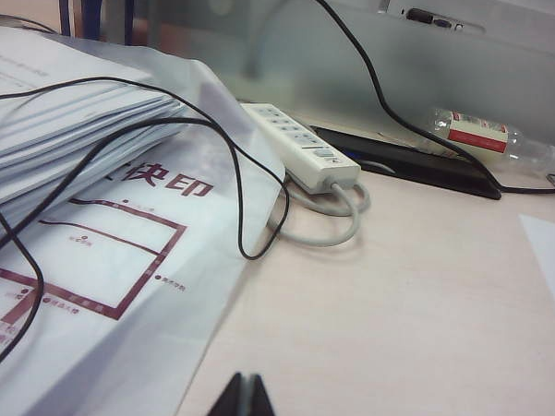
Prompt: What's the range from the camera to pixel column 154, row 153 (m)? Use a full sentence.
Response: From where the picture was taken, pixel column 154, row 153 is about 0.395 meters away.

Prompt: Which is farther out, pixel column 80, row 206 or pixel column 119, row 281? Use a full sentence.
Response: Ranking pixel column 80, row 206 and pixel column 119, row 281 by depth, the farther comes out as pixel column 80, row 206.

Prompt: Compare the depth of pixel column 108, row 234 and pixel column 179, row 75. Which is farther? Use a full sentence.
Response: Given pixel column 108, row 234 and pixel column 179, row 75, the farther one from the lens is pixel column 179, row 75.

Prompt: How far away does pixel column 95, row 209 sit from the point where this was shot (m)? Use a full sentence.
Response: The distance from the camera to pixel column 95, row 209 is 0.314 meters.

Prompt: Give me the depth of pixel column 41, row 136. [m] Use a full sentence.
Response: Seen from the camera, pixel column 41, row 136 lies at a depth of 0.289 meters.

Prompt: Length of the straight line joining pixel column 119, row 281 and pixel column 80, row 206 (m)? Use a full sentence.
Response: The actual distance between pixel column 119, row 281 and pixel column 80, row 206 is close to 0.082 meters.

